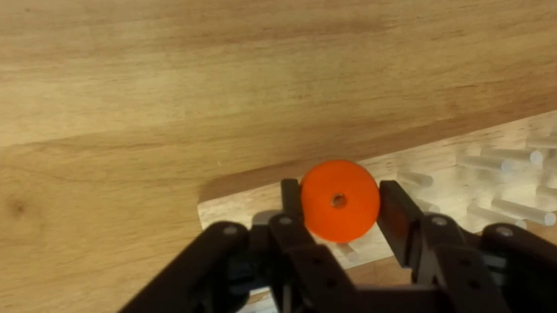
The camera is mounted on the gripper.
The photo places the surface at column 79, row 37 at a depth of nineteen centimetres.
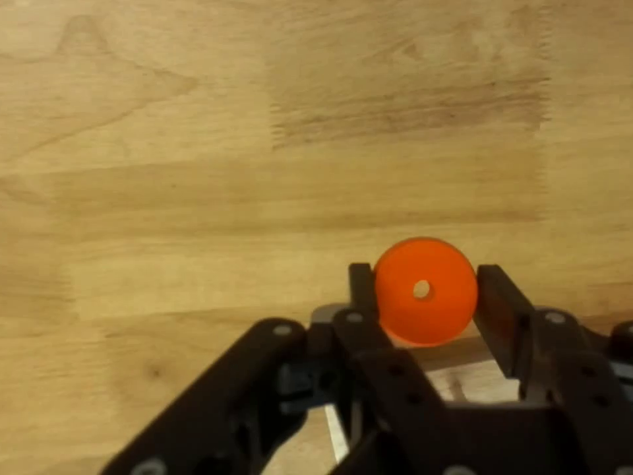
The photo places the orange disk at column 446, row 314 at a depth of sixteen centimetres.
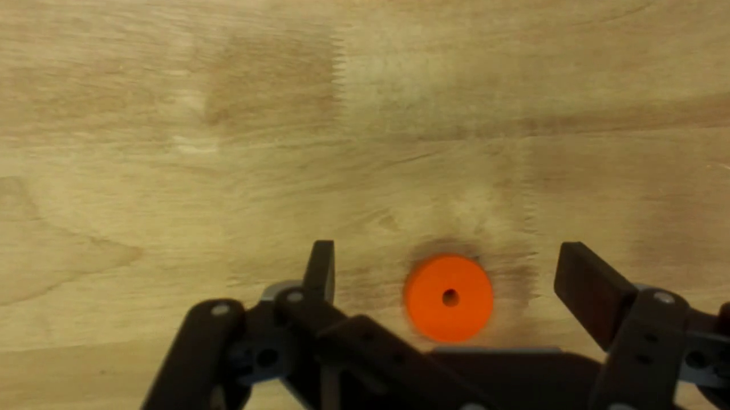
The photo places the orange disk at column 450, row 322 at a depth of eighteen centimetres.
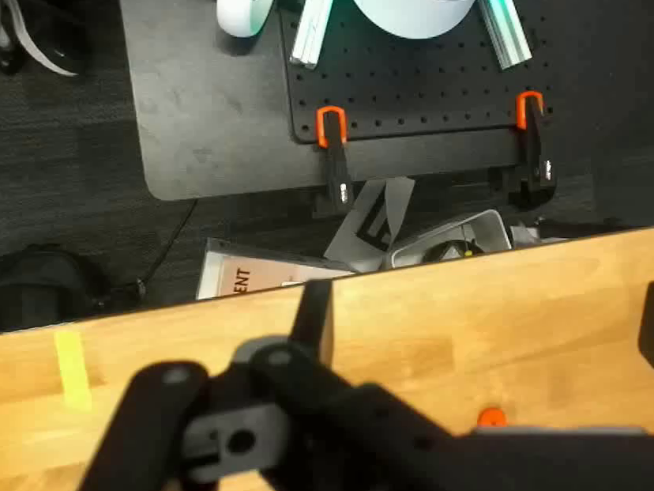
The photo places the pinkish sheet at column 277, row 273 at a depth of one hundred eight centimetres.
